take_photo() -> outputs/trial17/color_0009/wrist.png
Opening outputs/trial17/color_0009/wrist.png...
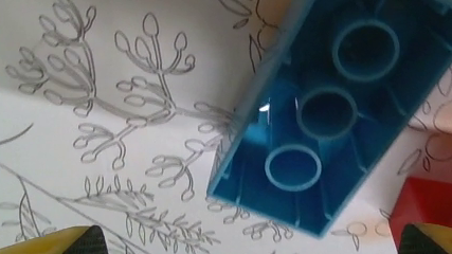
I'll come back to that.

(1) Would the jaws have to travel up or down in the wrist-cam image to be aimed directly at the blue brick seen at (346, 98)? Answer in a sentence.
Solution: The gripper should go up.
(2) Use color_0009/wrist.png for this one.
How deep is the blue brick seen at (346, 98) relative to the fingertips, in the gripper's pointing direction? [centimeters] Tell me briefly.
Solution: 0.8 cm or so.
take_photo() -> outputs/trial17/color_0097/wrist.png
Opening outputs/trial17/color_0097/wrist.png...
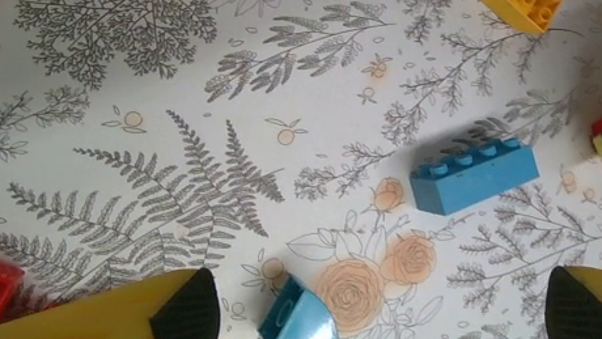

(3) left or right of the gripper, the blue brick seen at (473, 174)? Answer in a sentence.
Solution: Pretty sure it's right.
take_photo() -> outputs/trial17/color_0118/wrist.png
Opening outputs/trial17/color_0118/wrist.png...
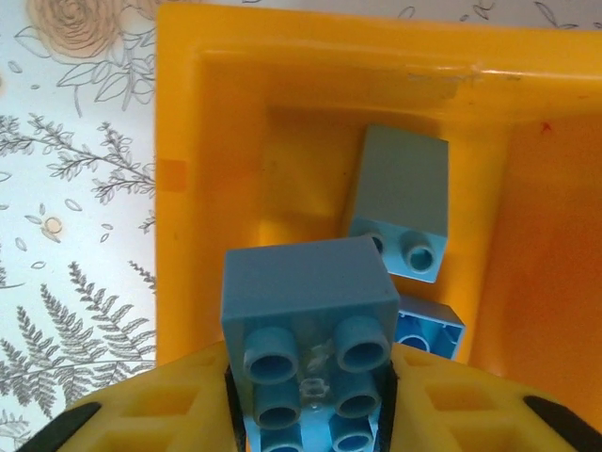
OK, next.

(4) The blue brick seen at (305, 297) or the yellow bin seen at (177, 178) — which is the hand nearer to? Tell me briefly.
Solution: closer: the blue brick
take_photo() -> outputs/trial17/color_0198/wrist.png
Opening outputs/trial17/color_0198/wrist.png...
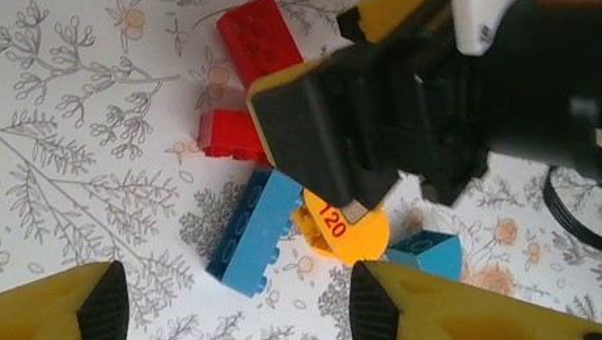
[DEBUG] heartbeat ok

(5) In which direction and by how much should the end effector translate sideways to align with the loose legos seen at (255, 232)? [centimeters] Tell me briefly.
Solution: Just about 1.1 cm to the right.
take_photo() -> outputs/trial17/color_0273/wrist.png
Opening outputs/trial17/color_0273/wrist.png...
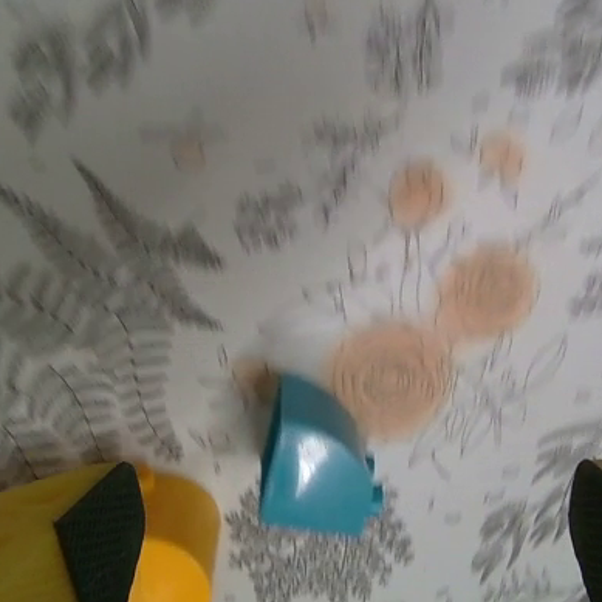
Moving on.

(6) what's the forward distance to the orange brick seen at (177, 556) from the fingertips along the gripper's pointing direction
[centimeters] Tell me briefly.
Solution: Looks like 4.2 cm.
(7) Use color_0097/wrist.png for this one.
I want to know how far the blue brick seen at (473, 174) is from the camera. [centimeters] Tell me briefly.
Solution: Roughly 26.8 cm.
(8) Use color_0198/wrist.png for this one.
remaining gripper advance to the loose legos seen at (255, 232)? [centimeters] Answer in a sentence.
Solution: I'd say 13.5 cm.
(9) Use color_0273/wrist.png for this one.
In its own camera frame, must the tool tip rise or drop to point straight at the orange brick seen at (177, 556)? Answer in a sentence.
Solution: Head down to aim at the orange brick seen at (177, 556).
